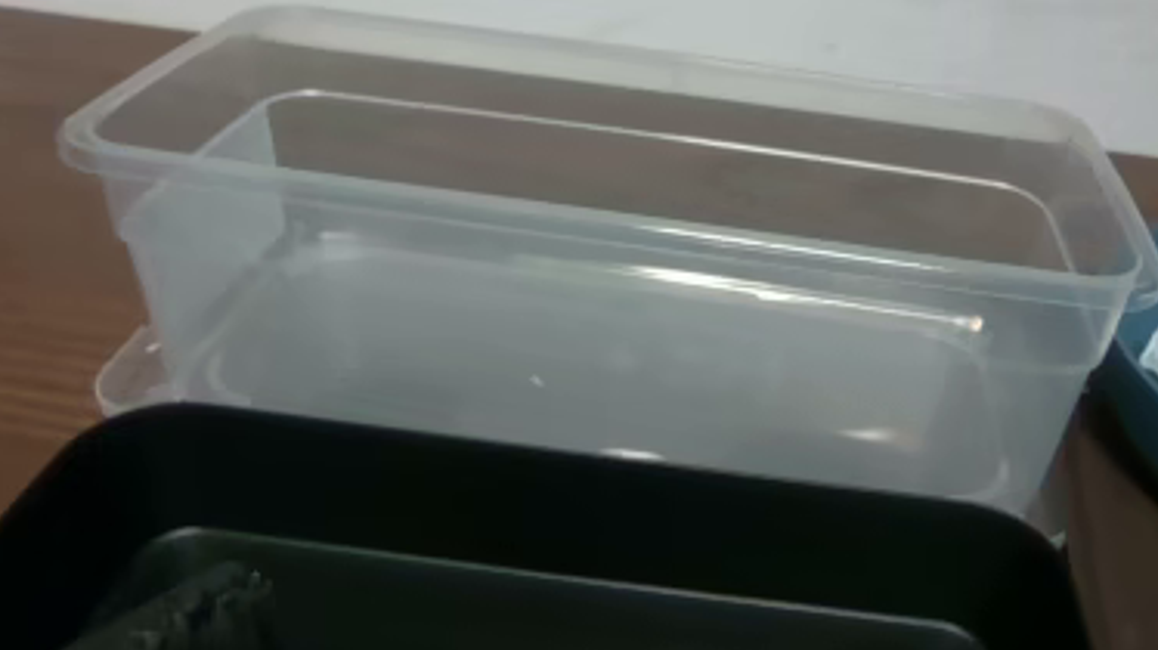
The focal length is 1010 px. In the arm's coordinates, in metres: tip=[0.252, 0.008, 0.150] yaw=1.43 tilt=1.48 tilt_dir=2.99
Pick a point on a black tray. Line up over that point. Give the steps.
Black tray: pixel (586, 629)
Going straight down, the gripper lands: below the image
Gap right in the image ≈ -0.016 m
Gap up in the image ≈ 0.122 m
Image right, in the arm's axes = (cos(yaw), sin(yaw)) = (cos(1.43), sin(1.43)) = (0.140, 0.990)
Image up, in the arm's axes = (-sin(yaw), cos(yaw)) = (-0.990, 0.140)
Move = gap right × image right + gap up × image up = -0.016 × (0.140, 0.990) + 0.122 × (-0.990, 0.140) = (-0.123, 0.001) m
New position = tip + move = (0.252, 0.008) + (-0.123, 0.001) = (0.129, 0.009) m
Length of the move = √((-0.123)² + 0.001²) = 0.123 m
Already lined up (within 0.02 m)? 0.123 ≥ 0.02, so no
